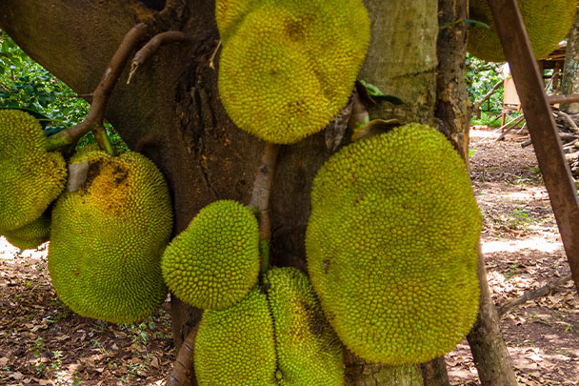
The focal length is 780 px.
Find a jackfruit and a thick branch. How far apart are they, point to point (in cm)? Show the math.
Jackfruit: pixel (395, 246), depth ≈ 122.2 cm
Thick branch: pixel (106, 86), depth ≈ 153.7 cm
Difference in the image plane ≈ 58.7 cm
Depth difference = 153.7 − 122.2 = 31.5 cm
Straight-line distance = √(difference in the image plane² + depth difference²) = √(58.7² + 31.5²) = 66.6 cm
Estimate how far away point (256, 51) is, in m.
1.19
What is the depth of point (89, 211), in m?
1.53
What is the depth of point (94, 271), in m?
1.53
